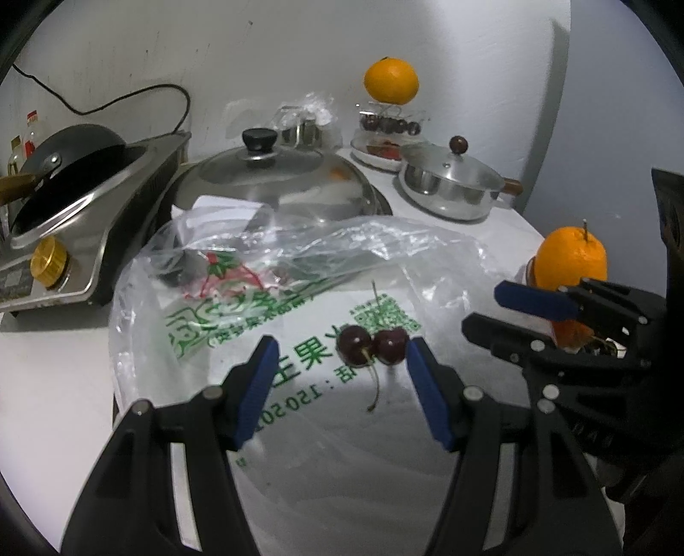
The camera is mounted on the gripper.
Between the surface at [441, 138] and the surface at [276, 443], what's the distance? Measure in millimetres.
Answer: My estimate is 713 mm.
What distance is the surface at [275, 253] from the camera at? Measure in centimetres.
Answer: That's 18.9 cm.
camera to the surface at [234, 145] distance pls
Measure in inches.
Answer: It's about 19.3 in away.
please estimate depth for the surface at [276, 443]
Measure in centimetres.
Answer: It's 13.4 cm away.
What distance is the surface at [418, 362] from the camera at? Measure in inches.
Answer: Depth: 4.0 in.
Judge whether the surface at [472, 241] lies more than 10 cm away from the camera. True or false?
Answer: True
